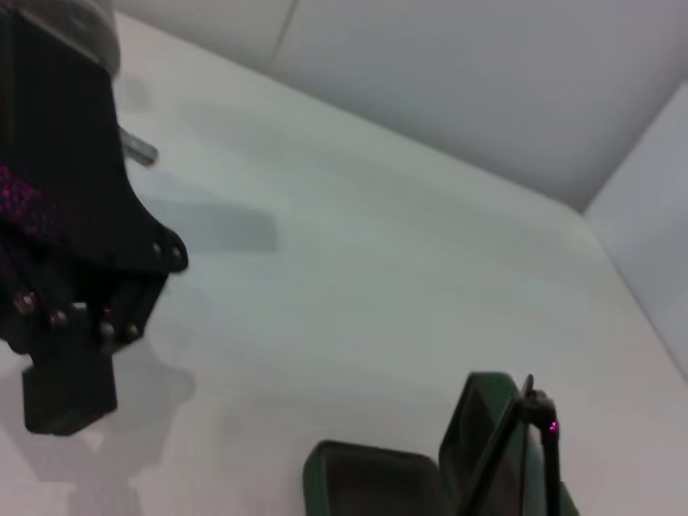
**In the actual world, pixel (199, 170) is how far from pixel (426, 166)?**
~0.295 meters

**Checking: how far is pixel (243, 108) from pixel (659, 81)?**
~0.473 meters

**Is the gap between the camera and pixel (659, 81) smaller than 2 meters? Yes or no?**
yes

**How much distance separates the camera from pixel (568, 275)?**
~0.681 meters

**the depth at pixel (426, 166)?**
~0.715 meters

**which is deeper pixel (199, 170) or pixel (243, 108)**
pixel (243, 108)

